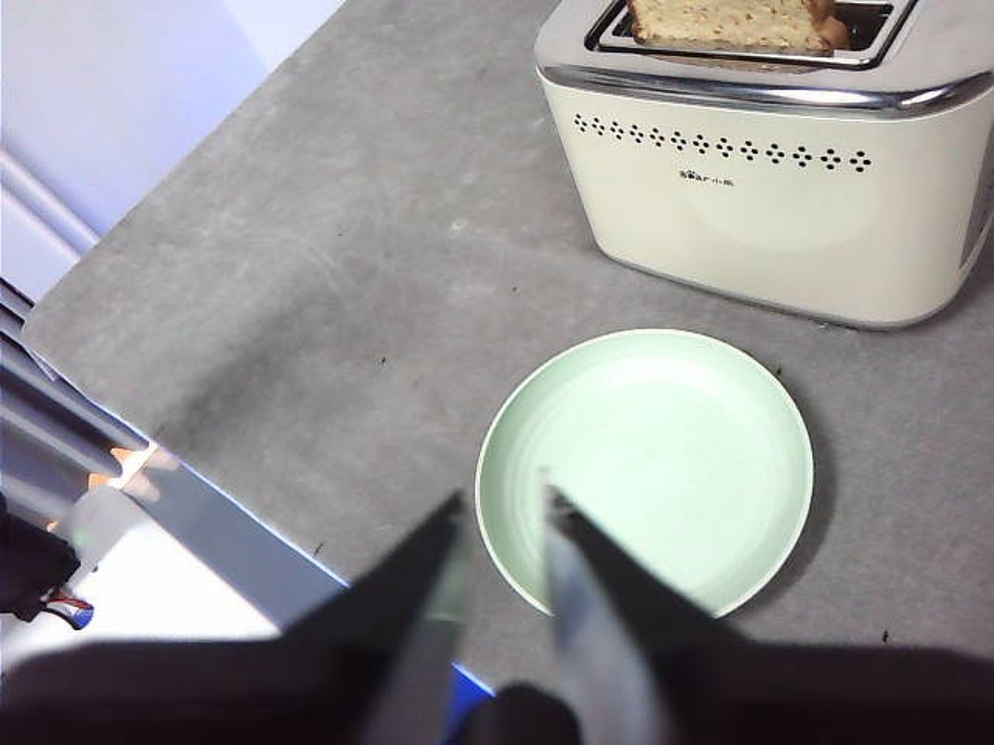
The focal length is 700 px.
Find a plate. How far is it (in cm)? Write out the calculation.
Location: (663, 430)
Endpoints: (477, 468), (813, 474)
Span in pixels = √((813 - 477)² + (474 - 468)²) = 336 px
Actual span ≈ 19.7 cm
Distance = focal length · actual span / span in pixels = 700 · 19.7 / 336 = 41.0 cm
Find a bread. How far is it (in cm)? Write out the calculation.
Location: (785, 27)
Endpoints: (632, 26), (844, 26)
Span in pixels = 844 - 632 = 212 px
Actual span ≈ 10.6 cm
Distance = focal length · actual span / span in pixels = 700 · 10.6 / 212 = 35.0 cm
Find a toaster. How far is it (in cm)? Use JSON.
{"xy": [816, 185], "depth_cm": 35.5}
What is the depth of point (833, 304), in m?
0.426
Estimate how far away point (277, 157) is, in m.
0.805
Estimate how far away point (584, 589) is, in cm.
9.3
